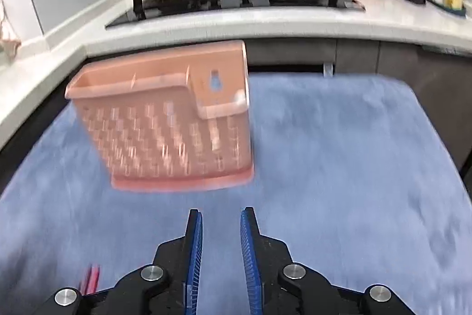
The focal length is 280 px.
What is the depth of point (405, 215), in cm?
26.2
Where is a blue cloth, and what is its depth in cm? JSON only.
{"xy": [355, 183], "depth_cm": 30.7}
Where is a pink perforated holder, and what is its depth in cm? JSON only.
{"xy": [166, 117], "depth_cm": 26.7}
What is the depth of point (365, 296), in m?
0.064
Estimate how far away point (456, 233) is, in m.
0.227
